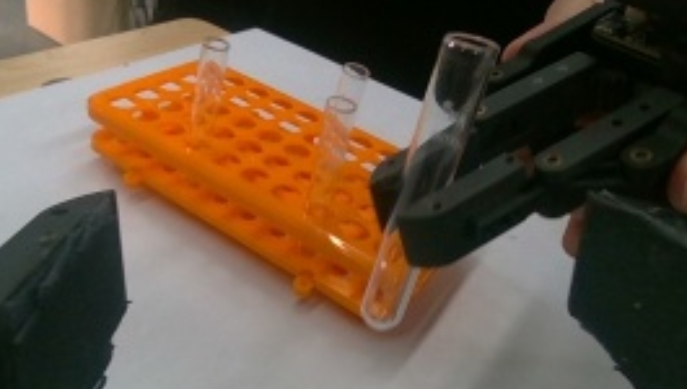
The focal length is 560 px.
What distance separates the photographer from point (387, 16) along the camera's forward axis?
1232 millimetres

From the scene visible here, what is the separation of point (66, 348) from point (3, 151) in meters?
0.363

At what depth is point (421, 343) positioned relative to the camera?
0.316m

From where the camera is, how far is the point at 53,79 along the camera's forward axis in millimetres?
507

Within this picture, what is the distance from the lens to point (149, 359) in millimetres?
264

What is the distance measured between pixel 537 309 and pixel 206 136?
234 millimetres

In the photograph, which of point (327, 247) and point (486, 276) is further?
point (486, 276)

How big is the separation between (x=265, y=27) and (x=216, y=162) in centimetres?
119.5

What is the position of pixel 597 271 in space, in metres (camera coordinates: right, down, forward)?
(0.041, 0.013, 0.096)

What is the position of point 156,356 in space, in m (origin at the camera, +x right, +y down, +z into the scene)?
(-0.092, 0.080, 0.267)

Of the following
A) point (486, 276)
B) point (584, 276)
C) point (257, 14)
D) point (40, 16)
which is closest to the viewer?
point (584, 276)

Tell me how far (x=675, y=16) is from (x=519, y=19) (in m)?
0.958

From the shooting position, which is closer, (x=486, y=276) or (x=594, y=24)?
(x=594, y=24)

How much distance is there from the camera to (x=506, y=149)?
0.644ft

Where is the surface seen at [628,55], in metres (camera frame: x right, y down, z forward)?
(0.091, -0.044, 0.190)

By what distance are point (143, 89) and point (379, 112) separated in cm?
23.4

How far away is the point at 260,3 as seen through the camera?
1.438 metres

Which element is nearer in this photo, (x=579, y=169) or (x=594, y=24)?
(x=579, y=169)

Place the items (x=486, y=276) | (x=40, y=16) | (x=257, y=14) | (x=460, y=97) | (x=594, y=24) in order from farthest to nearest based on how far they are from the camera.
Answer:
1. (x=40, y=16)
2. (x=257, y=14)
3. (x=486, y=276)
4. (x=594, y=24)
5. (x=460, y=97)

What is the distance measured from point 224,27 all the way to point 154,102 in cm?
119.1

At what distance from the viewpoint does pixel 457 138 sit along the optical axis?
0.162m

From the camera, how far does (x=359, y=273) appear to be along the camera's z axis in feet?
0.959

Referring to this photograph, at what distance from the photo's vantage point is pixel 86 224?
0.257 feet
